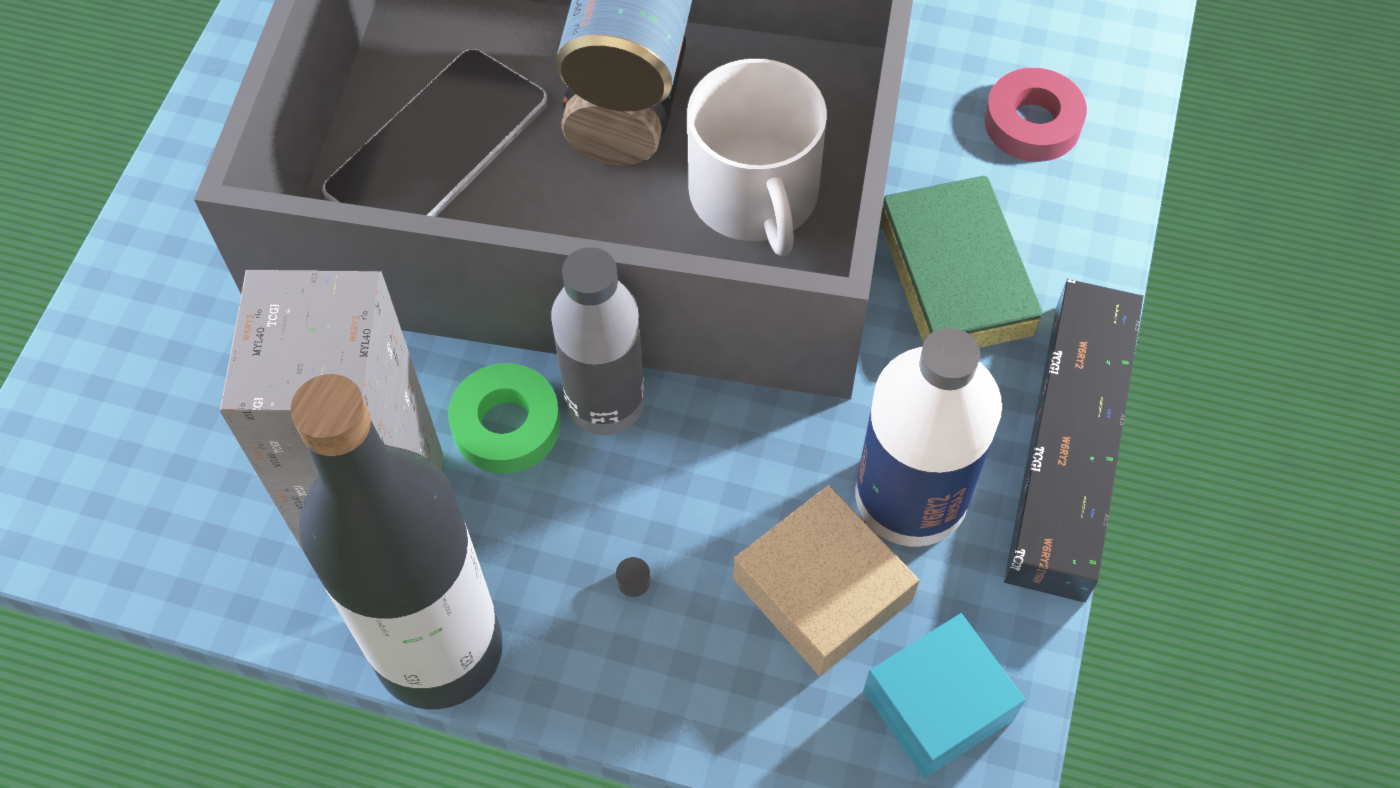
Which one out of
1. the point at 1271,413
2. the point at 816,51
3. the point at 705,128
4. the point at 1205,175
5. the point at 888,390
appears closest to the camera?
the point at 888,390

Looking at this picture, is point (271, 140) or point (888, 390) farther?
point (271, 140)

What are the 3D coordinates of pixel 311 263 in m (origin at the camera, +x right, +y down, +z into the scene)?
(-0.239, -0.080, 0.955)

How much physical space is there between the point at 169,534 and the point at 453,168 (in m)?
0.307

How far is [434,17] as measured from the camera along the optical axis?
44.61 inches

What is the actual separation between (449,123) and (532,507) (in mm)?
295

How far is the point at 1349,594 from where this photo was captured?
1.905m

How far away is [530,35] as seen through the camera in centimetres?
112.5

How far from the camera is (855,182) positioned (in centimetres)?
106.1

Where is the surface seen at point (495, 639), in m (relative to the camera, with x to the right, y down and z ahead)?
(-0.116, 0.139, 0.881)

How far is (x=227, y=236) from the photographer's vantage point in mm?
945

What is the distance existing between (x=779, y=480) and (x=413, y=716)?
26.0 cm

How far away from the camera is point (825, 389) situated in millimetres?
979

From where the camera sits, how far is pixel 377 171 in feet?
3.469

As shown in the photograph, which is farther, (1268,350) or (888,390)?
(1268,350)

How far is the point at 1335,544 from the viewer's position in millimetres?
1936

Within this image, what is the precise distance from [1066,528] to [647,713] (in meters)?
0.265

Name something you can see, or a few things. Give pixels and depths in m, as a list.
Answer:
- cap (633,576): 0.914 m
- box (824,579): 0.889 m
